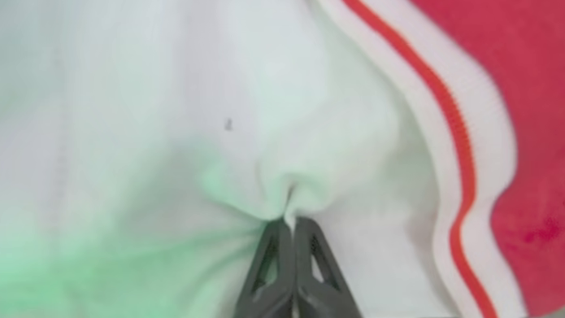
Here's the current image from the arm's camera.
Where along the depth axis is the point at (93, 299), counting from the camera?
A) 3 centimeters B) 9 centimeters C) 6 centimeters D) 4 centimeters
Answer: B
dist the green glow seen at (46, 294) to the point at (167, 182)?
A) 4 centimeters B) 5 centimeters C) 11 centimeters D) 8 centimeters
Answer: A
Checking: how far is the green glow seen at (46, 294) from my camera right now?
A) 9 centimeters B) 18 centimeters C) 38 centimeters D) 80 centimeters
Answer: A
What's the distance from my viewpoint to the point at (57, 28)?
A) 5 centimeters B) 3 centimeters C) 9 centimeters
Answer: C
